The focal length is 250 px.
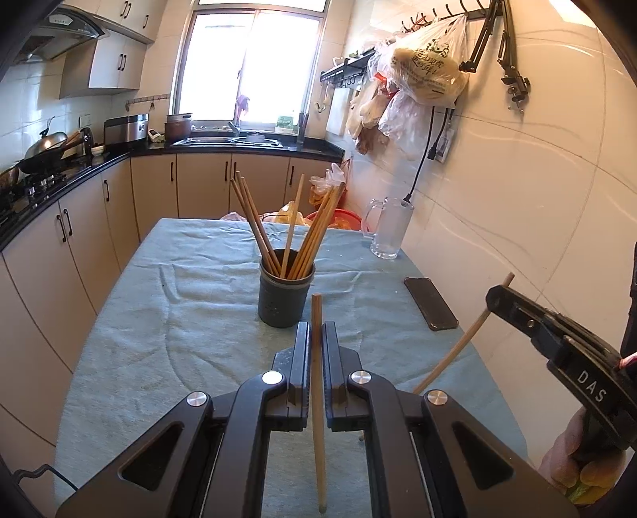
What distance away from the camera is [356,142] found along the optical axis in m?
1.097

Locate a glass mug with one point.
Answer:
[388, 227]

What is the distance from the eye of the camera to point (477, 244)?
54.2 centimetres

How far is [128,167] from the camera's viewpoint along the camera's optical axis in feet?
3.734

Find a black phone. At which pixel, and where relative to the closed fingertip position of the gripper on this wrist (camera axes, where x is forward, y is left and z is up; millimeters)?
(430, 302), offset (367, -252, -47)

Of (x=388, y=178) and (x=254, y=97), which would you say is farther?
(x=254, y=97)

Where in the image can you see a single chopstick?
(317,398)

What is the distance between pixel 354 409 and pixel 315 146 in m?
1.893

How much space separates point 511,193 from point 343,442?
0.601 m

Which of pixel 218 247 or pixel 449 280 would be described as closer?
pixel 218 247

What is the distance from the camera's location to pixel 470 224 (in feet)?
1.841

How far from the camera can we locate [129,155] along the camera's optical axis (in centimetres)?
111.6

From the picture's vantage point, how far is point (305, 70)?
1571 millimetres

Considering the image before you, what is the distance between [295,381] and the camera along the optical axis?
0.079 meters

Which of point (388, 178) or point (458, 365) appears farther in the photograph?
point (388, 178)

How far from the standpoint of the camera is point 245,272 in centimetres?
47.4

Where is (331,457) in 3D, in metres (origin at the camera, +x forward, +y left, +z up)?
(0.220, -0.017, -0.223)

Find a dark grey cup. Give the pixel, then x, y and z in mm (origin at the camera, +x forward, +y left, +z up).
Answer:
(285, 295), at (339, 44, -41)

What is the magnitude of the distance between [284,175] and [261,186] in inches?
6.25

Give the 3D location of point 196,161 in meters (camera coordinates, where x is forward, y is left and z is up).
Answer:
(1.294, 0.750, 0.643)

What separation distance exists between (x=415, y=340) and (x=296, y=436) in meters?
0.274
